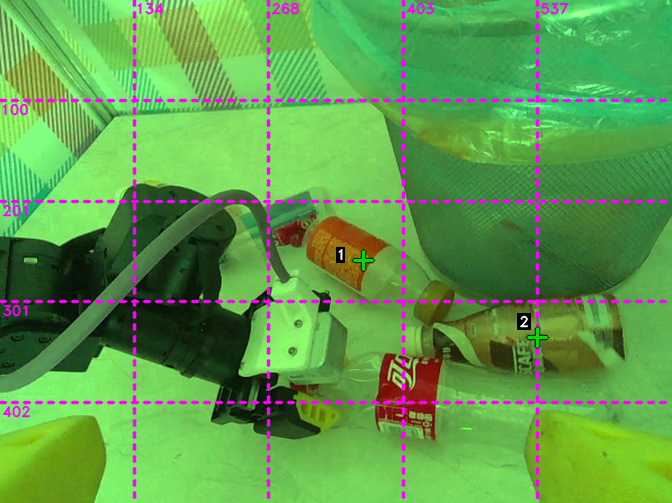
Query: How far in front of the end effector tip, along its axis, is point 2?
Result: 20.6 centimeters.
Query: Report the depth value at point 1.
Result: 41.9 centimeters.
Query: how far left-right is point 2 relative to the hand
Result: 17.0 centimeters to the right.
